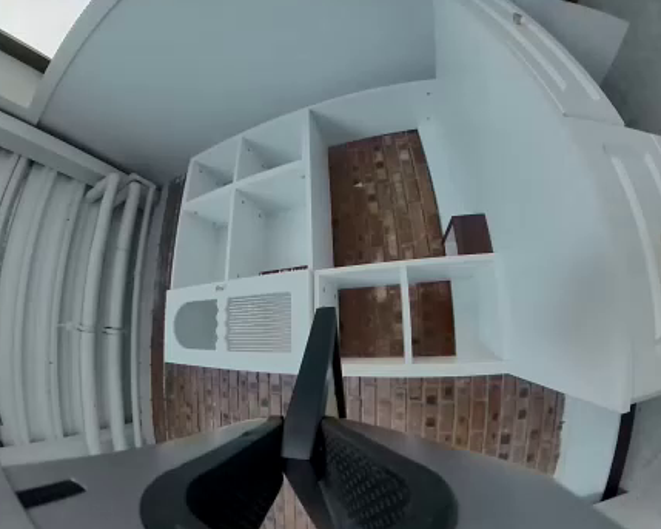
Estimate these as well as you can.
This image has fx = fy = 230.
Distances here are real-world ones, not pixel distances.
spatial distance the point at (483, 114) to the point at (199, 170) ... 119.8 cm
camera range to the point at (225, 148) ... 101.9 cm
shelf pixel ... (268, 262)
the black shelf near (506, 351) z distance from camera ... not in view
